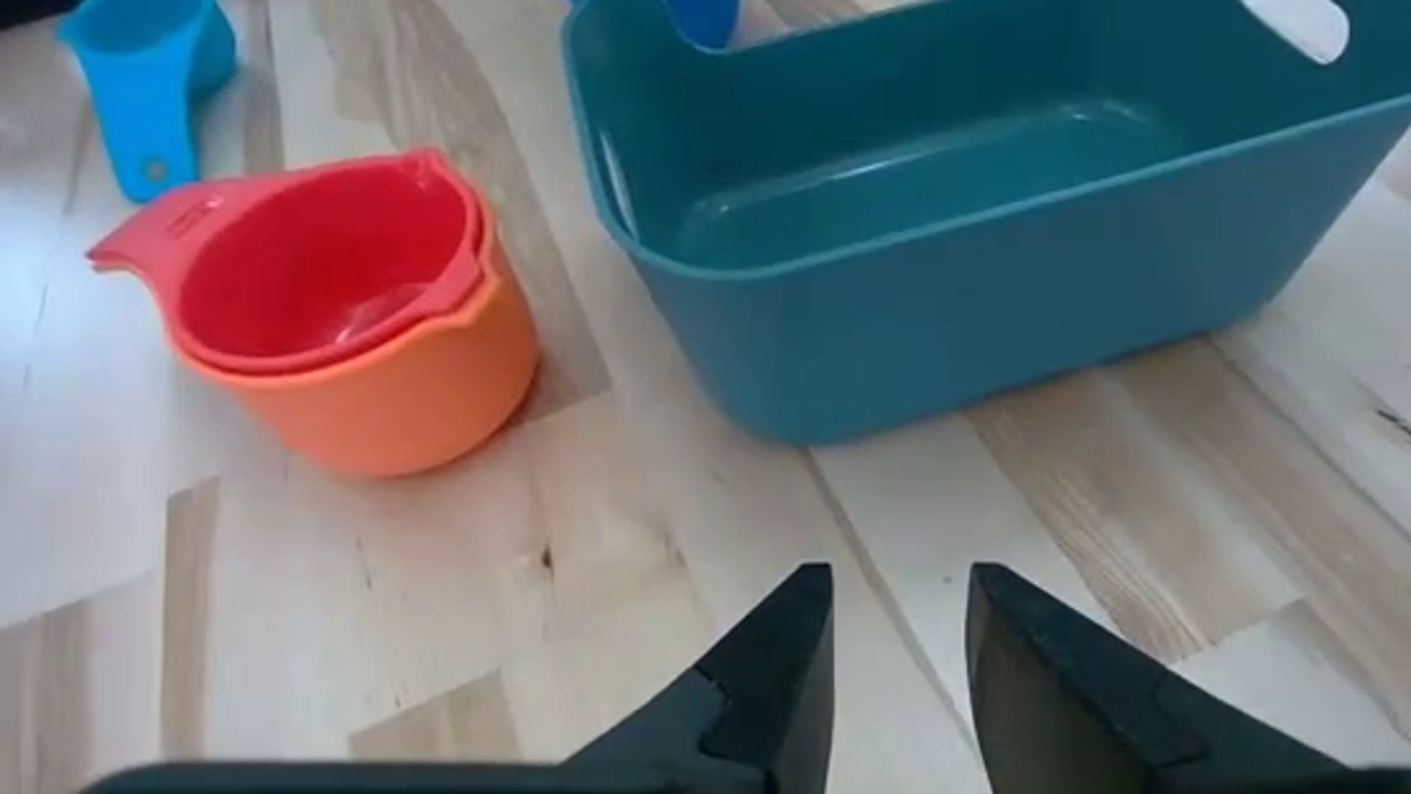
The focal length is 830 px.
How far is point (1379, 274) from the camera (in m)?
0.256
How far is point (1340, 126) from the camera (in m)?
0.174
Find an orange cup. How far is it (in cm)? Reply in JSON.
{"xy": [391, 412], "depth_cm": 20.8}
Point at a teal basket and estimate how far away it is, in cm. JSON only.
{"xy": [947, 197], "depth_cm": 28.6}
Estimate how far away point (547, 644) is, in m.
0.205
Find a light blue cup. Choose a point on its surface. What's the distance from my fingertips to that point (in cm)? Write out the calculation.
Where the fingertips would meet: at (904, 600), depth: about 10.9 cm
Light blue cup: at (154, 42), depth: about 36.3 cm
Ahead = object depth - fingertip depth = 36.3 - 10.9 = 25.4 cm
Right of the fingertips: about -30.7 cm
Down from the fingertips: about -20.3 cm
Total distance = sqrt(ahead^2 + right^2 + down^2) = sqrt(25.4^2 + (-30.7)^2 + (-20.3)^2) = 44.7 cm
